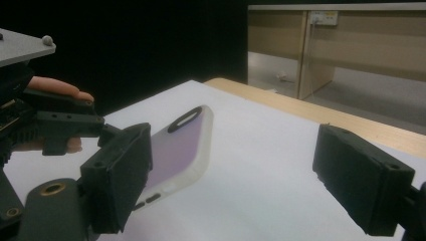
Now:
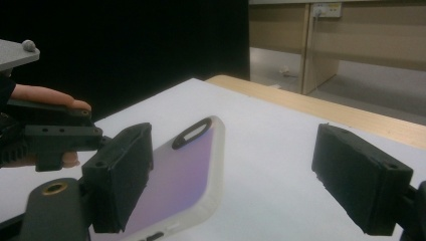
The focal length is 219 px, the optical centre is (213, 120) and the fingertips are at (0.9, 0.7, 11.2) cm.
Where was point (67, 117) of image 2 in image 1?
[73, 106]
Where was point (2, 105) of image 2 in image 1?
[19, 93]
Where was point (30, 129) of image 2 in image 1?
[41, 114]
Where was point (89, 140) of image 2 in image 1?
[92, 127]
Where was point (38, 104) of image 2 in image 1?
[48, 94]
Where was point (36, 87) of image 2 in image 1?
[47, 78]
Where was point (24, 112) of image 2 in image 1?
[36, 100]
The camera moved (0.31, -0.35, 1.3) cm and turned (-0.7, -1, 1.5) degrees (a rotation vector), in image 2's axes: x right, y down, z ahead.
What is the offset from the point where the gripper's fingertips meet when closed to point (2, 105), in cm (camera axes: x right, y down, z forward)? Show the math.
Match in image 1: (19, 93)
Lens distortion: small
With the camera's turn undone = (19, 93) rotated by (0.7, 1, -1.5) degrees = (25, 96)
Shift in x = 25 - 2 = 23 px
Pixels from centre = 25 - 213 = -188 px
Depth = (focal length * move right - pixels from centre * move ahead) / shift = (219 * 0.31 - (-188) * 1.3) / 23 = (67.89 - (-244.4)) / 23 = 312.29 / 23 = 13.6 cm
Right of the camera = (x - centre x) * depth / focal length = (2 - 213) * 13.6 / 219 = -13.1 cm
Down from the camera = (y - centre y) * depth / focal length = (105 - 120) * 13.6 / 219 = -0.9 cm
Offset = (right, down, depth) - fingertips = (-13.1, -0.9, 13.6) - (0.9, 0.7, 11.2) = (-14.0, -1.6, 2.4) cm
If I closed now, would that point be between the fingertips? no
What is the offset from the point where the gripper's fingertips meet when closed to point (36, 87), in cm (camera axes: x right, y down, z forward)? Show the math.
Match in image 1: (47, 78)
Lens distortion: small
With the camera's turn undone = (47, 78) rotated by (0.7, 1, -1.5) degrees = (52, 80)
Shift in x = 52 - 36 = 16 px
Pixels from centre = 52 - 213 = -161 px
Depth = (focal length * move right - pixels from centre * move ahead) / shift = (219 * 0.31 - (-161) * 1.3) / 16 = (67.89 - (-209.3)) / 16 = 277.19 / 16 = 17.3 cm
Right of the camera = (x - centre x) * depth / focal length = (36 - 213) * 17.3 / 219 = -14.0 cm
Down from the camera = (y - centre y) * depth / focal length = (87 - 120) * 17.3 / 219 = -2.6 cm
Offset = (right, down, depth) - fingertips = (-14.0, -2.6, 17.3) - (0.9, 0.7, 11.2) = (-14.9, -3.3, 6.1) cm
If I closed now, would that point be between the fingertips? no
